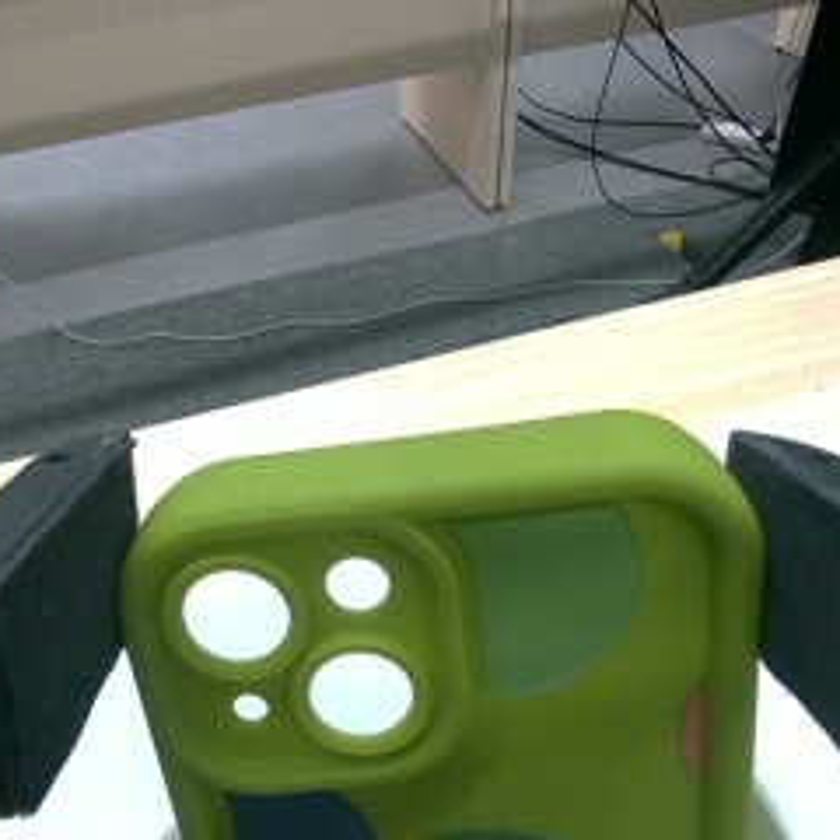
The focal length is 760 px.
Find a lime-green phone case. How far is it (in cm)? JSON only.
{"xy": [442, 614], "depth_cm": 8.7}
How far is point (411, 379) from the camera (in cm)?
36.6
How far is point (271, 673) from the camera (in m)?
0.089
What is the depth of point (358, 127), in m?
2.054
